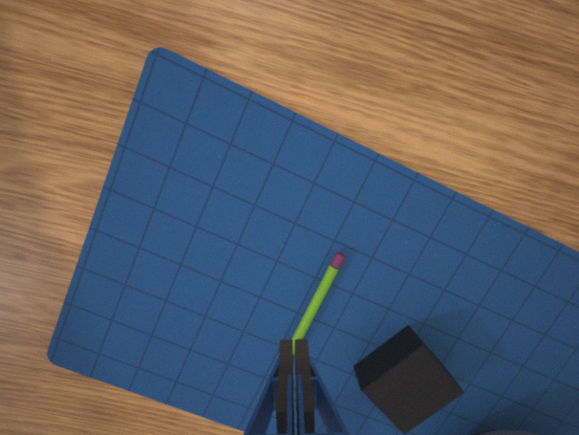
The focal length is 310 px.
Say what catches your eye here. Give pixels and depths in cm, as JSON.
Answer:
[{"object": "block", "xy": [406, 380], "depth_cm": 25.7}, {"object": "pen", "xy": [318, 297], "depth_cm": 26.4}]

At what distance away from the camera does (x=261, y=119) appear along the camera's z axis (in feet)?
0.788

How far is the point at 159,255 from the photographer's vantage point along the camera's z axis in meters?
0.262

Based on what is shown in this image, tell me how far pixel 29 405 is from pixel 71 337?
0.295ft

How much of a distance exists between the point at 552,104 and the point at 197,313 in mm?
341

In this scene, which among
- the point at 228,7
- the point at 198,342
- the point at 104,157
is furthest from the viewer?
the point at 198,342

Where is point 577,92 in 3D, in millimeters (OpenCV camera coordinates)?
(228, -99, 243)

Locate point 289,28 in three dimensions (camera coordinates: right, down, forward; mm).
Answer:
(0, -140, 229)

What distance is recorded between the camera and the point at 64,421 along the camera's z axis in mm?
297

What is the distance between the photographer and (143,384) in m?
0.289

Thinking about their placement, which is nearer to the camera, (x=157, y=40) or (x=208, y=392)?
(x=157, y=40)

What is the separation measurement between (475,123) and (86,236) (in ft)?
1.084

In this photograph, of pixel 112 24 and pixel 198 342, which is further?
pixel 198 342

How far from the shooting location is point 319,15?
0.228m

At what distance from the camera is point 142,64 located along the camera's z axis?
232 mm

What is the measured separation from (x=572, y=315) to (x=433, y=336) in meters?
0.130

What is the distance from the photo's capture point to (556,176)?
257mm

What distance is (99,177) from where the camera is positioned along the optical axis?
0.249 meters
